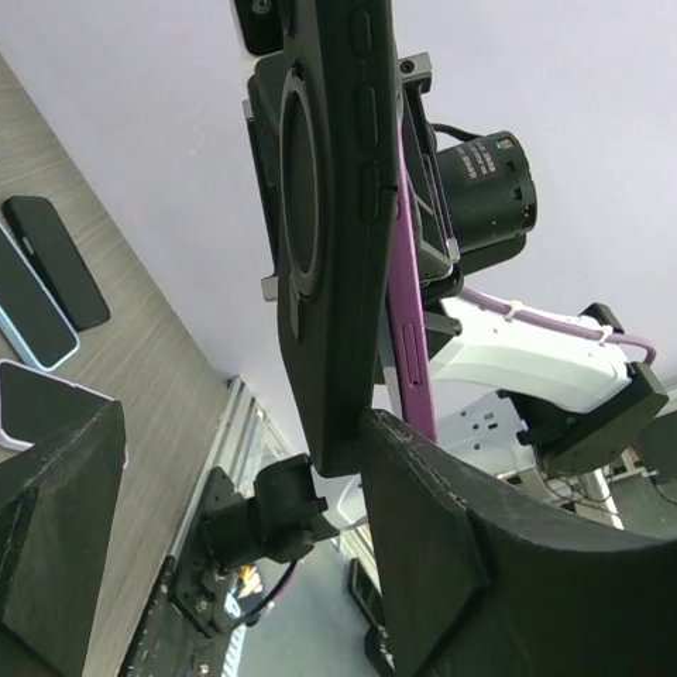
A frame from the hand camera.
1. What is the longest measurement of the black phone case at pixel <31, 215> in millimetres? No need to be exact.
approximately 150 millimeters
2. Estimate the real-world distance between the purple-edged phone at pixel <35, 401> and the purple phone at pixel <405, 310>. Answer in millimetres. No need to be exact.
approximately 435 millimeters
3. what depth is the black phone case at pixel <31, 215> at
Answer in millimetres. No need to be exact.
approximately 621 millimeters
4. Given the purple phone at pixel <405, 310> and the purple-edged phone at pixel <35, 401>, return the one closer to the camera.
the purple phone
